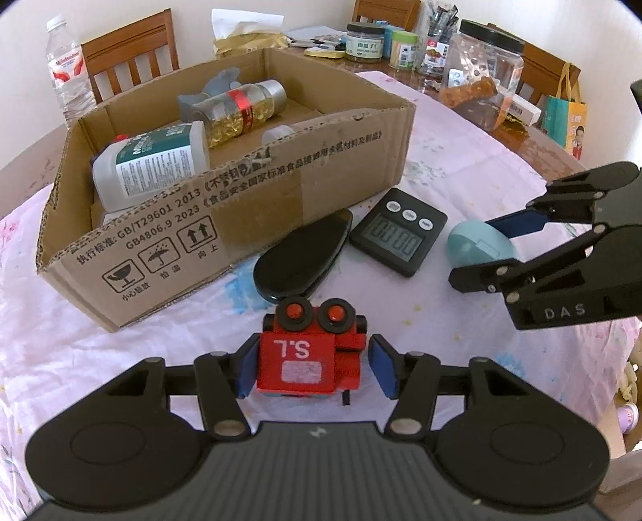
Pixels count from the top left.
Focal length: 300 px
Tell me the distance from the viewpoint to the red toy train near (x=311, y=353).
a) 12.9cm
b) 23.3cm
a) 12.9cm

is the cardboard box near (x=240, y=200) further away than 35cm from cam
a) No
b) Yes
a) No

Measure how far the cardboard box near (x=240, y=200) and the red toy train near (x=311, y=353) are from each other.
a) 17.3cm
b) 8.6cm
b) 8.6cm

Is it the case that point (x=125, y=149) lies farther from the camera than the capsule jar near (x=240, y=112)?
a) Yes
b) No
b) No

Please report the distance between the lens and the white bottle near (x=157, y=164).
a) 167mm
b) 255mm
a) 167mm

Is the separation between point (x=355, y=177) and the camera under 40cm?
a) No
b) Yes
b) Yes

